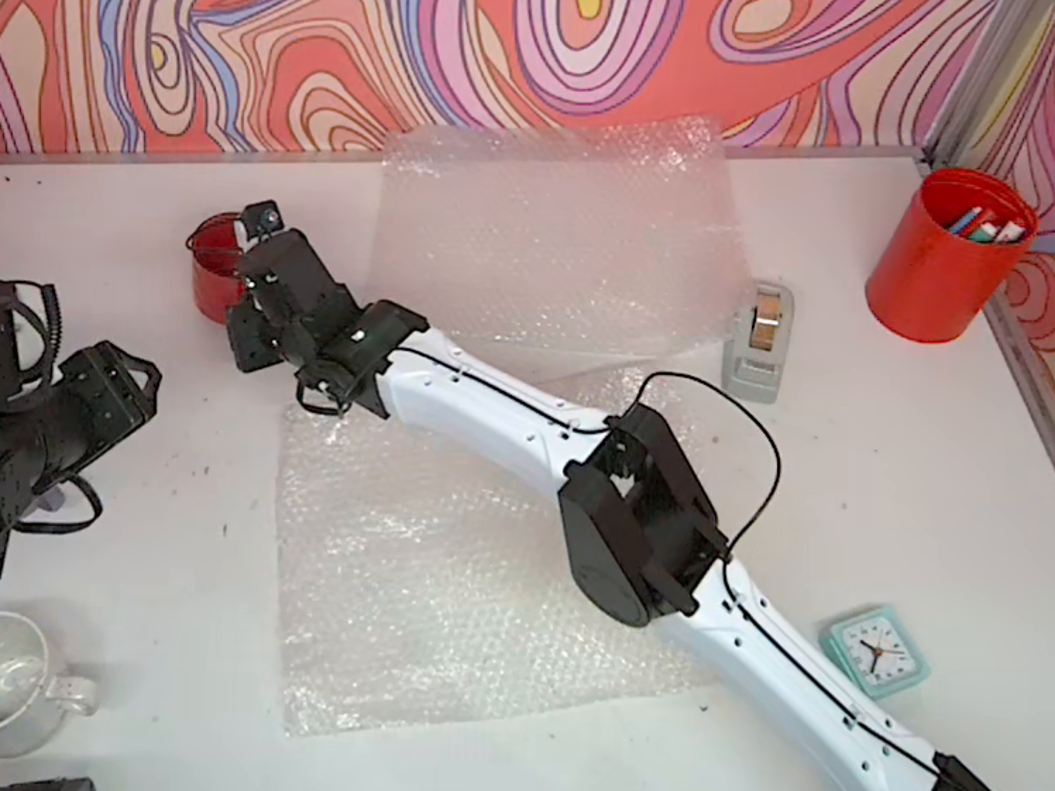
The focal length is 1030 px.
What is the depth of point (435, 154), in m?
1.207
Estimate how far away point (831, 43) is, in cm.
116.0
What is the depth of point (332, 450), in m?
0.979
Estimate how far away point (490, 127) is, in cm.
123.7
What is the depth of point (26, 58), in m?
1.150
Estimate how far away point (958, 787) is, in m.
0.665
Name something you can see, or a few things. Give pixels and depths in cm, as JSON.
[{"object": "red pen holder cup", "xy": [941, 272], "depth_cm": 98.8}]
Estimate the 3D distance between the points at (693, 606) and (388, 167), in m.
0.657
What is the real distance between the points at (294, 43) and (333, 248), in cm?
23.4
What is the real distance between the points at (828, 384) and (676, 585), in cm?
43.9
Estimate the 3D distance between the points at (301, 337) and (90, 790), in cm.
34.3
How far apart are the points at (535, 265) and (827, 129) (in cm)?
42.9
